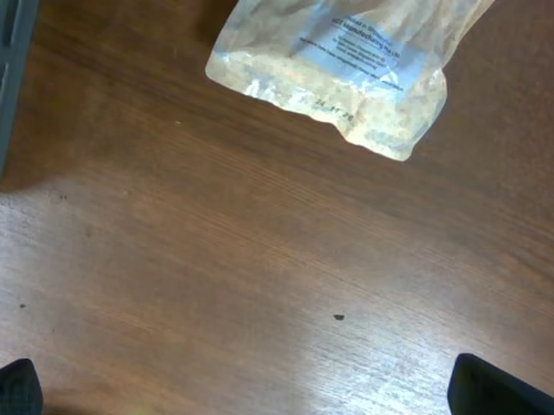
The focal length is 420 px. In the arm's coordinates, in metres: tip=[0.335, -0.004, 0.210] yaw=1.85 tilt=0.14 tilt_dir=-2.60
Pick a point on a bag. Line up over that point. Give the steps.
Bag: pixel (342, 59)
Going straight down, the gripper lands at: (259, 183)
Offset right in the picture: about 0.046 m
Offset up in the picture: about 0.081 m
Picture right, in the arm's axes = (cos(yaw), sin(yaw)) = (cos(1.85), sin(1.85)) = (-0.276, 0.961)
Picture up, in the arm's axes = (-sin(yaw), cos(yaw)) = (-0.961, -0.276)
Move = offset right * picture right + offset up * picture up = 0.046 * (-0.276, 0.961) + 0.081 * (-0.961, -0.276) = (-0.091, 0.022) m
Goal = tip + move = (0.335, -0.004) + (-0.091, 0.022) = (0.244, 0.018) m
Length of the move = sqrt((-0.091)^2 + 0.022^2) = 0.094 m
Already lined up (within 0.02 m)? 0.094 >= 0.02, so no
